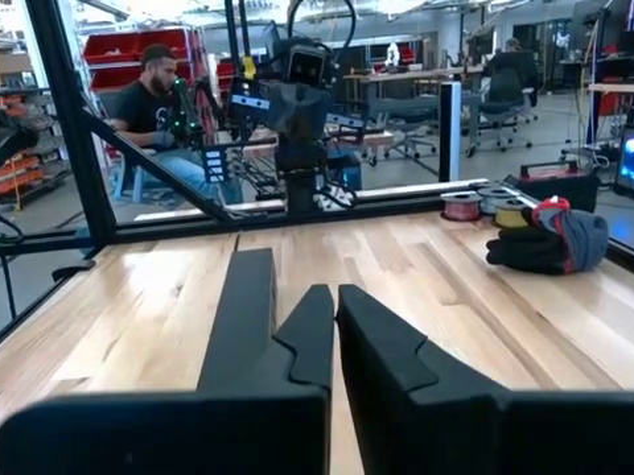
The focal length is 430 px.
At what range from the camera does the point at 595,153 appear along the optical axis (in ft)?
13.58

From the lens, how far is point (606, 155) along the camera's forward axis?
13.250ft

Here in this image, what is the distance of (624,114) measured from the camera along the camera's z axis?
408.5cm

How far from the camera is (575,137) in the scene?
182.42 inches

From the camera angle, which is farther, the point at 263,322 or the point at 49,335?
the point at 49,335

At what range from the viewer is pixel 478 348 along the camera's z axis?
1.285ft

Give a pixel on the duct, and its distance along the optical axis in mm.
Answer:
(246,304), 411 mm

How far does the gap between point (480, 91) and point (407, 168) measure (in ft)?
4.03

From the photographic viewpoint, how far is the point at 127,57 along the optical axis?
4.24 meters

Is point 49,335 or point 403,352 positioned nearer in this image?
point 403,352

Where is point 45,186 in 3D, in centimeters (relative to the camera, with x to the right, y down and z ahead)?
(-303.6, -56.8, 464.0)

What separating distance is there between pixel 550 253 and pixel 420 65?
4710 millimetres

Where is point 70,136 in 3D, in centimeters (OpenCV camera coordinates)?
(-40.5, -16.6, 68.4)

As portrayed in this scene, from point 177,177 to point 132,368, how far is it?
1.362 feet

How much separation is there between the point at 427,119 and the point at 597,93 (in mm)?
1612

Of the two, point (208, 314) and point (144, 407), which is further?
point (208, 314)

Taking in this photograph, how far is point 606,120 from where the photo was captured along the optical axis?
429.8cm

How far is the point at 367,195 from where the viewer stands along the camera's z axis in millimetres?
830
